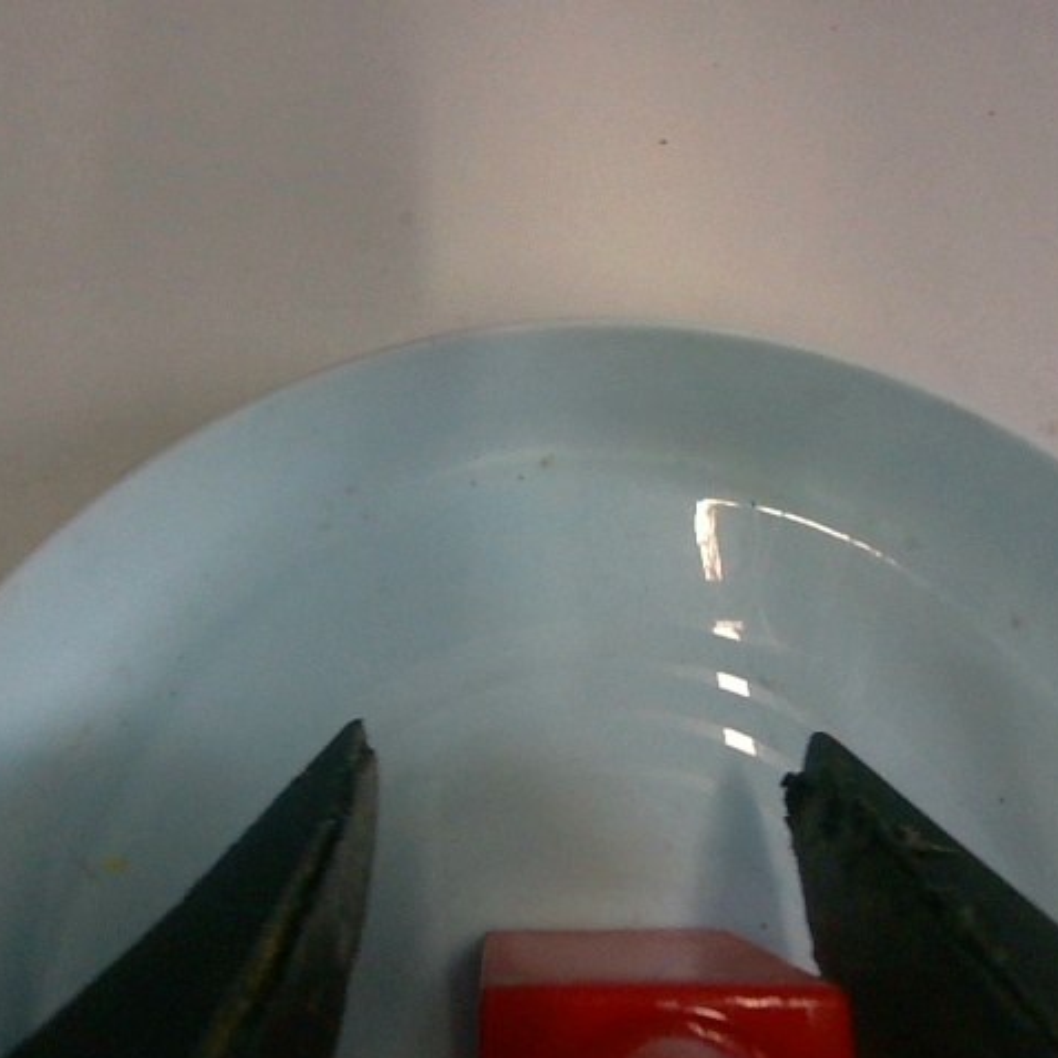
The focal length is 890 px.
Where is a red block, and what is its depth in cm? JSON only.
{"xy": [566, 997], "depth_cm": 7.4}
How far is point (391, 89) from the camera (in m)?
0.16
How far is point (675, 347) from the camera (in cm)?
11.9
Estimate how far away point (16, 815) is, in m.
0.11
